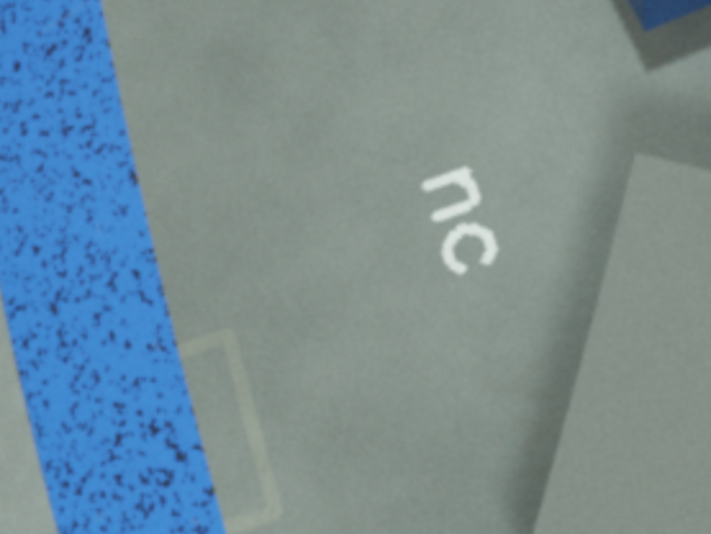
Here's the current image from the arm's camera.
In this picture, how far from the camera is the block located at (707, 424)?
I'd say 195 mm.

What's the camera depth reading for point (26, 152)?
I'd estimate 288 mm.

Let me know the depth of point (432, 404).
I'd say 241 mm.

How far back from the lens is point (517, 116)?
That's 249 mm.

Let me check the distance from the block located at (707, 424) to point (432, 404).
It's about 69 mm.

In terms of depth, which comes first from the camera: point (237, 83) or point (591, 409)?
Looks like point (591, 409).

